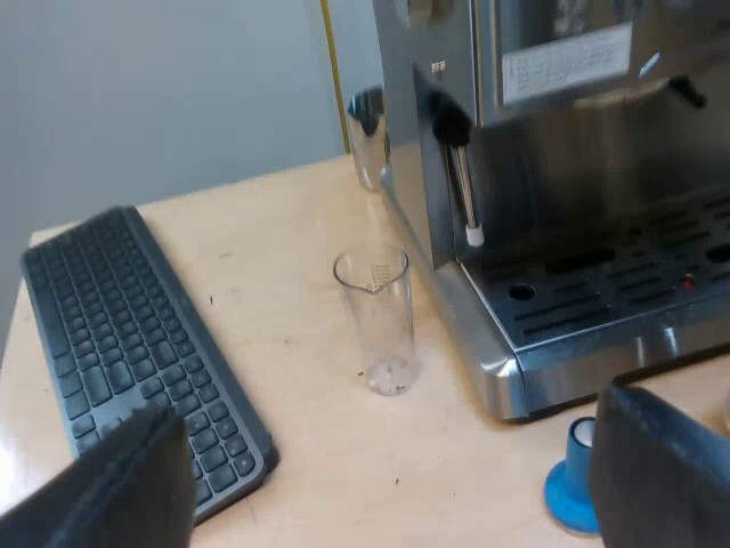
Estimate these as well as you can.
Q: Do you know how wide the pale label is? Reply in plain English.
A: To grasp the pale label, the gripper must open about 0.026 metres.
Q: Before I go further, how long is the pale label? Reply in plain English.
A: The object referred to as the pale label is roughly 0.069 metres long.
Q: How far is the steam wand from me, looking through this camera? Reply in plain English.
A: The steam wand has a depth from the camera of 0.505 metres.
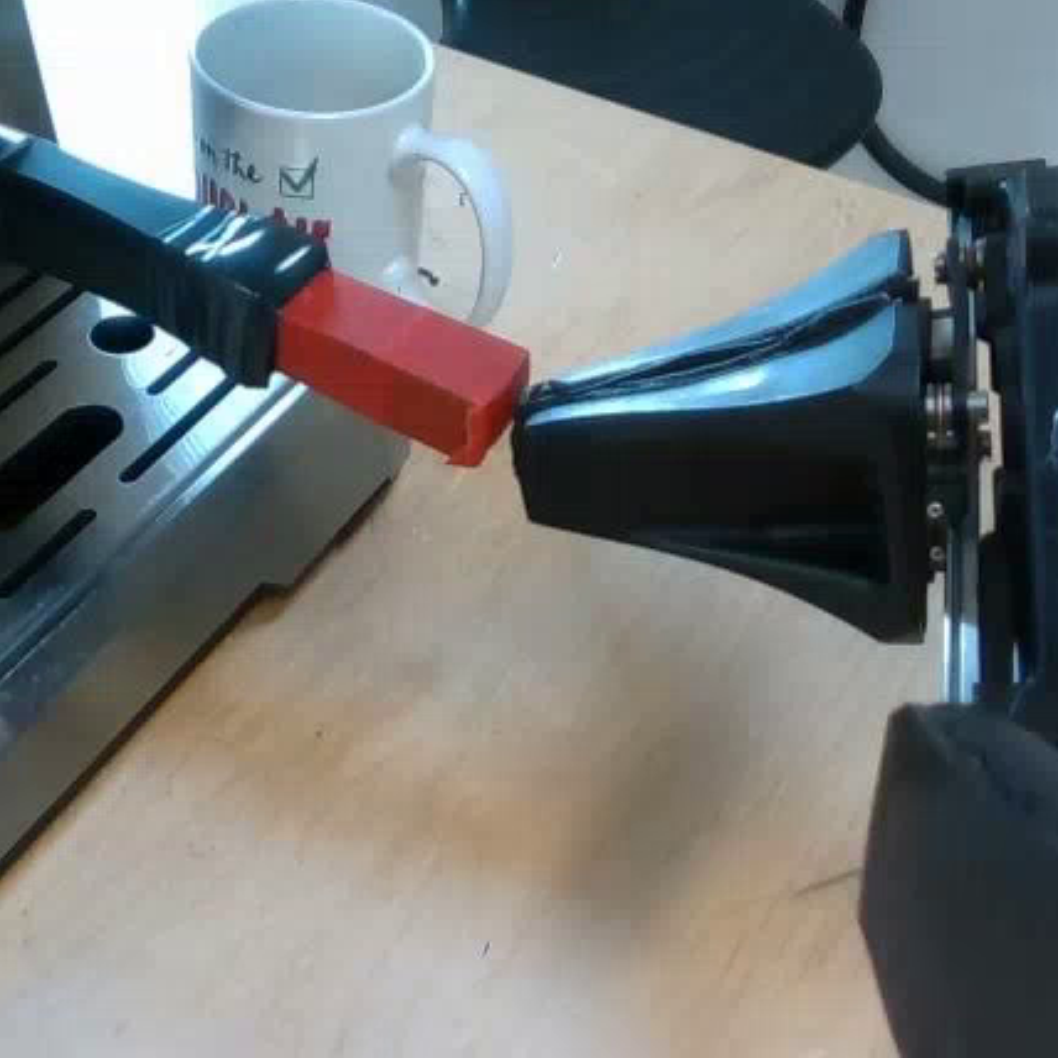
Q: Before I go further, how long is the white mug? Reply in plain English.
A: The object referred to as the white mug is roughly 0.116 metres long.
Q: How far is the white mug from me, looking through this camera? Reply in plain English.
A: The white mug has a depth from the camera of 0.466 metres.
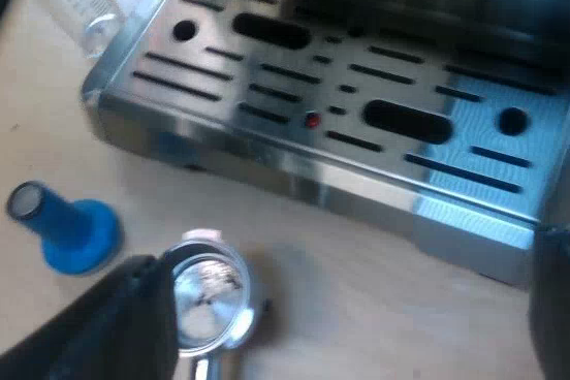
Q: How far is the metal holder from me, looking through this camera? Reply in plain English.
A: The metal holder has a depth from the camera of 0.347 metres.
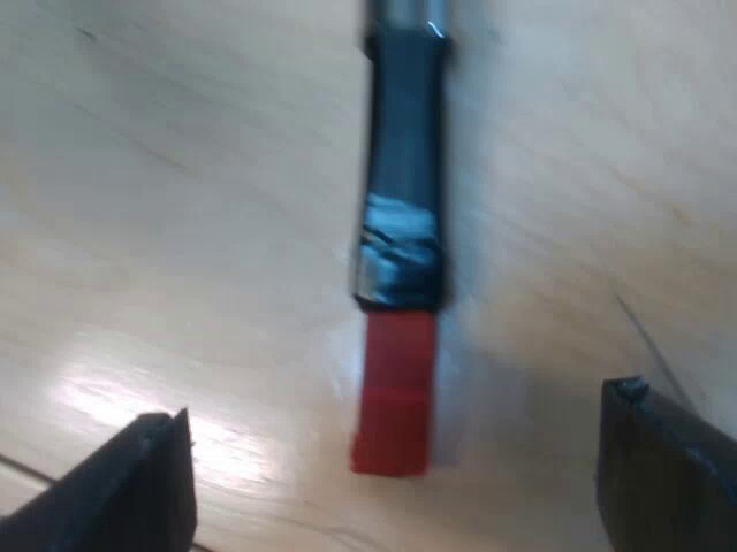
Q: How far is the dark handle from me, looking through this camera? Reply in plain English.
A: The dark handle has a depth from the camera of 0.184 metres.
